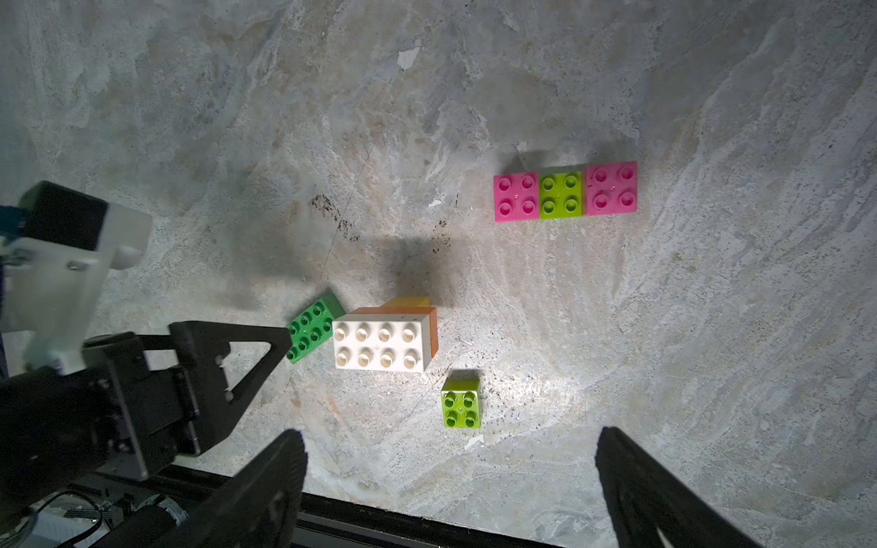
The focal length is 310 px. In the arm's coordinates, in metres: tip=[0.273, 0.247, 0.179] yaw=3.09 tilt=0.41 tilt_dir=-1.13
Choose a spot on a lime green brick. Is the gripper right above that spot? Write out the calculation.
Lime green brick: at (461, 400)
Spot straight below the gripper: (489, 311)
Gap right in the picture ≈ -0.021 m
Gap up in the picture ≈ -0.068 m
Picture right, in the arm's axes = (cos(yaw), sin(yaw)) = (cos(3.09), sin(3.09)) = (-0.999, 0.052)
Picture up, in the arm's axes = (-sin(yaw), cos(yaw)) = (-0.052, -0.999)
Move = gap right · picture right + gap up · picture up = -0.021 · (-0.999, 0.052) + (-0.068) · (-0.052, -0.999) = (0.025, 0.067) m
Goal = tip + move = (0.273, 0.247) + (0.025, 0.067) = (0.298, 0.314) m
Length of the move = √(0.025² + 0.067²) = 0.072 m
Lined up (within 0.02 m)? 0.072 ≥ 0.02, so no
